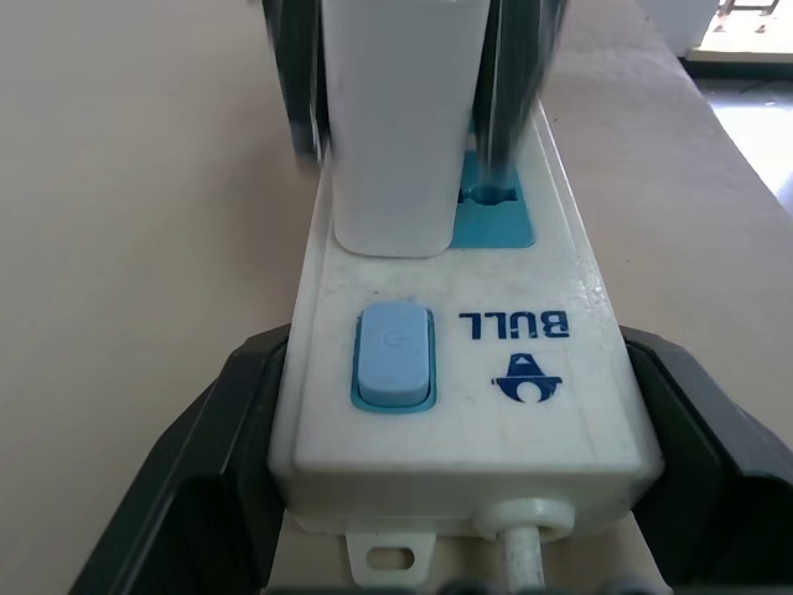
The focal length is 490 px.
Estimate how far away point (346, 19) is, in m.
0.070
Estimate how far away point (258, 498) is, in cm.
6.7
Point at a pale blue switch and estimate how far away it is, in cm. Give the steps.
Position in the image: (394, 329)
Edge pixels: (357, 355), (431, 355)
Apparent span = 431 - 357 = 74 px
Physical span ≈ 1.2 cm
Depth = focal length · physical span / apparent span = 490 · 1.2 / 74 = 7.9 cm
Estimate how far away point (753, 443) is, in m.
0.062
